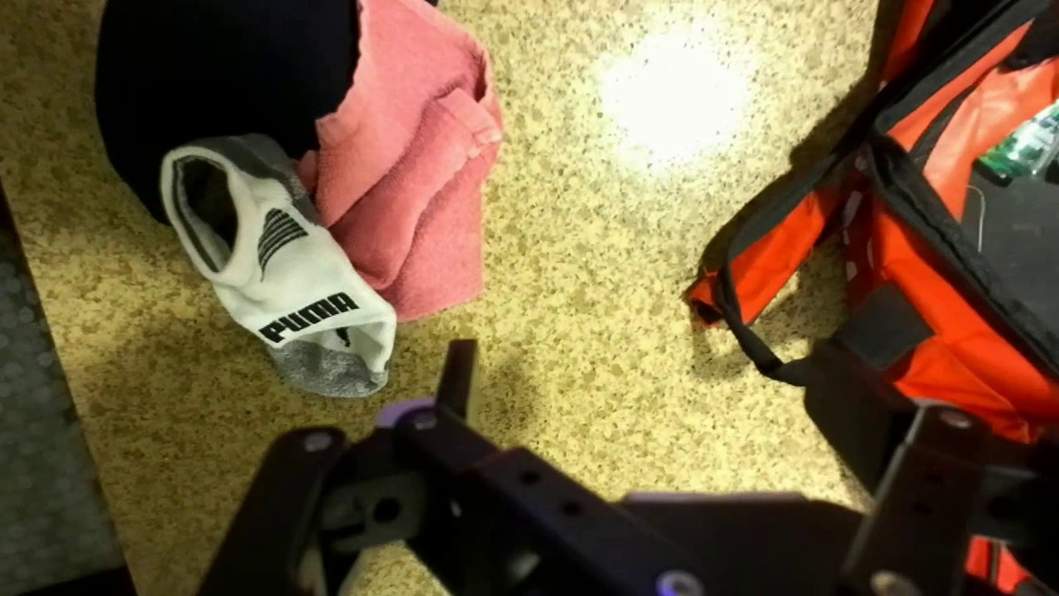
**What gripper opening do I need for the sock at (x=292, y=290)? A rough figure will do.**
approximately 7 cm

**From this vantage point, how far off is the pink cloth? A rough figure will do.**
approximately 33 cm

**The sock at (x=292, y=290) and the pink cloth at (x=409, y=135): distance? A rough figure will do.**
approximately 10 cm

